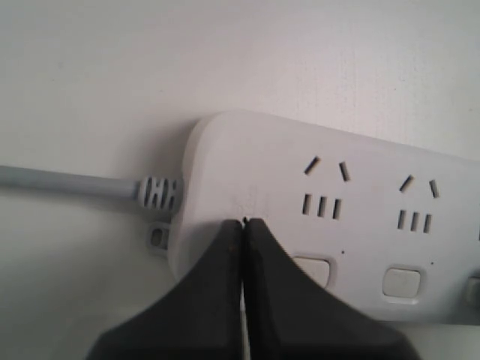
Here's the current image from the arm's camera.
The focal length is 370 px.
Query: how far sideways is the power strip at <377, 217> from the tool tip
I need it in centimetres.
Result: Approximately 5.1 centimetres right.
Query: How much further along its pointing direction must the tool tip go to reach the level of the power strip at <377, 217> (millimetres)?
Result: The power strip at <377, 217> is 24 millimetres ahead.
